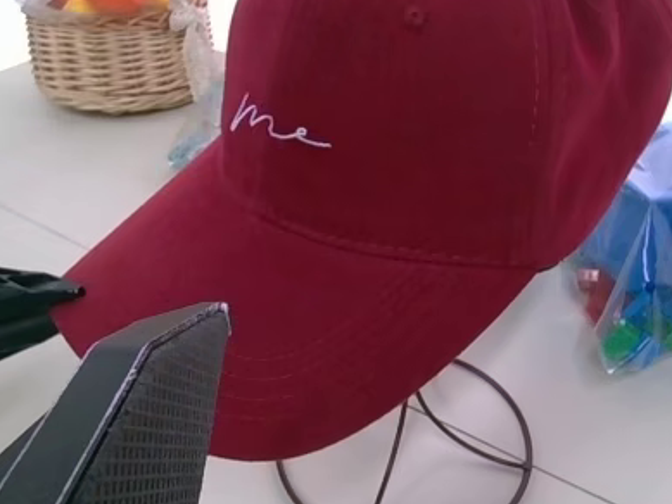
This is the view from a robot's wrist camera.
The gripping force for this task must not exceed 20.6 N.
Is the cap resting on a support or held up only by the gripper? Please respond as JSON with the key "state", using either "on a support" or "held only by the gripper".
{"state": "on a support"}
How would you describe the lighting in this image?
The scene is brightly lit, with the pale surface appearing nearly white.
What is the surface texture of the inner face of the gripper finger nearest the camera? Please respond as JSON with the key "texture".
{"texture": "grid-like"}
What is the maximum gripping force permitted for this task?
The maximum gripping force permitted is 20.6 N.
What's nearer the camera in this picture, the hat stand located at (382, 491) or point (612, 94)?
point (612, 94)
